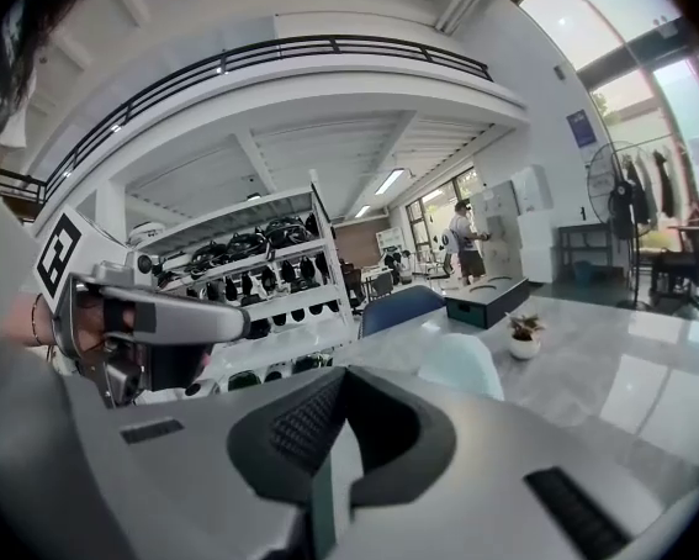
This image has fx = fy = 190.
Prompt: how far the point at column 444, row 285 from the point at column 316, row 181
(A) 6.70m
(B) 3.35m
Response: B

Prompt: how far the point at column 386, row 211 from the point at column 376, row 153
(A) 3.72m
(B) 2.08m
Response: B

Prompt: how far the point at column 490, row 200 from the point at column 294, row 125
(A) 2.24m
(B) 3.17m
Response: B

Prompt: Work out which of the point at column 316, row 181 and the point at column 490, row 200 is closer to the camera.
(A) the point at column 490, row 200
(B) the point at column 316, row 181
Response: B

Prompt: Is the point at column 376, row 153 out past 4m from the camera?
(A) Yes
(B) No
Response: B

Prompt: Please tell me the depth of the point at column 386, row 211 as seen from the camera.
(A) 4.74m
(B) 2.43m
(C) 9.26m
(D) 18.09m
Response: A

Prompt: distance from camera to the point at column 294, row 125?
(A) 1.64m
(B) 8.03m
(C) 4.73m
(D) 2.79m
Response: A

